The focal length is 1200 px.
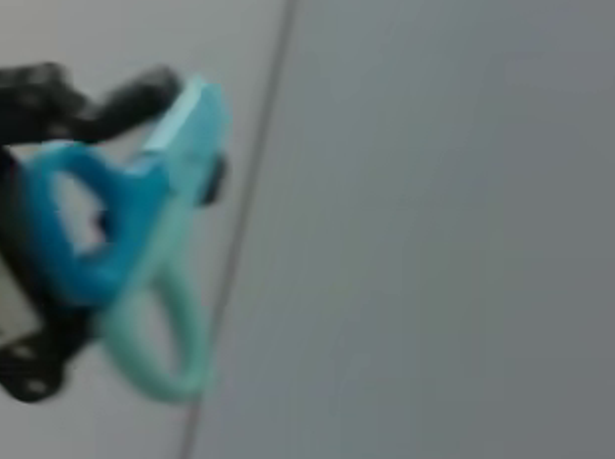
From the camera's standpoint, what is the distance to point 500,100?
2.513 feet

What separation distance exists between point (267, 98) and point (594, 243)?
0.36 meters

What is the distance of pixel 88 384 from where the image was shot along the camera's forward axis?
877mm

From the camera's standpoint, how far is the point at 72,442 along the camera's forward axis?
2.853 feet

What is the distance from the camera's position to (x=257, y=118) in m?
0.95

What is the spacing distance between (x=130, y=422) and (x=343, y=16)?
34.7 cm

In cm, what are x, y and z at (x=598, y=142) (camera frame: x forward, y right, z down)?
(69.4, 16.4, -5.0)

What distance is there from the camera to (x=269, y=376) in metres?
0.86

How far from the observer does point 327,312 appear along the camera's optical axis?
2.728 ft

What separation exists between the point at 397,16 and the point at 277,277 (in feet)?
0.69

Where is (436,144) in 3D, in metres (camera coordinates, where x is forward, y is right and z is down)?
(0.798, 0.085, -0.056)

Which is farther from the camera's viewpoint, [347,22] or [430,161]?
[347,22]

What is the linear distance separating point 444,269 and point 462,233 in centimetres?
2.5

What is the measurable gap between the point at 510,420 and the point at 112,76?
0.40 meters

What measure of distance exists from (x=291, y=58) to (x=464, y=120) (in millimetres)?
221

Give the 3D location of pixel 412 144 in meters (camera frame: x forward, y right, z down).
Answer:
(0.817, 0.071, -0.058)

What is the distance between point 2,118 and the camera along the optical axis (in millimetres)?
325

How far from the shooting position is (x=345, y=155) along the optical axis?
0.87m

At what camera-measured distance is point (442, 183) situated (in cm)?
78.3
